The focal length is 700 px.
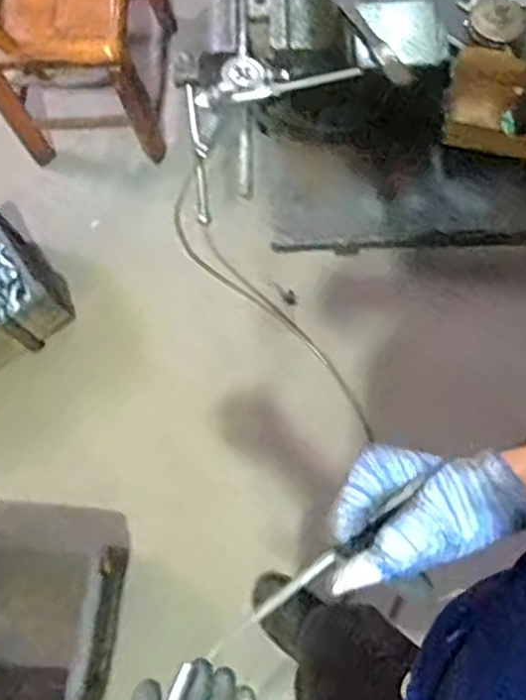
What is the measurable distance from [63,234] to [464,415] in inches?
36.85

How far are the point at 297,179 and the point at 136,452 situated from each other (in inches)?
29.76

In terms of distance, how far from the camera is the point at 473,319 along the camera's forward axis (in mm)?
1400

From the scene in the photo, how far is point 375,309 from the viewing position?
4.705 feet

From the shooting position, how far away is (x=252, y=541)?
138.8 cm

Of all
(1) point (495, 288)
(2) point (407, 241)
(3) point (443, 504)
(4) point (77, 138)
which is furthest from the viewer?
(4) point (77, 138)

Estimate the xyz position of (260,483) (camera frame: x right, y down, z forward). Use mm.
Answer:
(4, 246, 1411)

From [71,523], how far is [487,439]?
78.3 centimetres

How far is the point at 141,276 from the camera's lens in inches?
58.95

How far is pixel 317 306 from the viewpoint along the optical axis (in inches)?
57.00

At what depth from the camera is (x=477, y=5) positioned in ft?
2.983

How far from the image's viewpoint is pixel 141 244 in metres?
1.503

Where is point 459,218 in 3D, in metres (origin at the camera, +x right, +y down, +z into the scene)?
(0.247, -0.168, 0.840)

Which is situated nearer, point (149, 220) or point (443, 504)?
point (443, 504)

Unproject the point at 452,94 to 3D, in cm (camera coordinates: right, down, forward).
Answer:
(24.2, -32.7, 83.5)

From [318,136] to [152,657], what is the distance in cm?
95.3

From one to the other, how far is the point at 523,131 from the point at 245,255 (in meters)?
0.742

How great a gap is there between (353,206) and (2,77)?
0.839 metres

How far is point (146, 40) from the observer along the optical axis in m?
1.543

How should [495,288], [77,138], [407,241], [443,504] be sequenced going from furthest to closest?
1. [77,138]
2. [495,288]
3. [407,241]
4. [443,504]

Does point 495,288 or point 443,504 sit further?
point 495,288

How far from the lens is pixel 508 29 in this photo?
0.862 meters
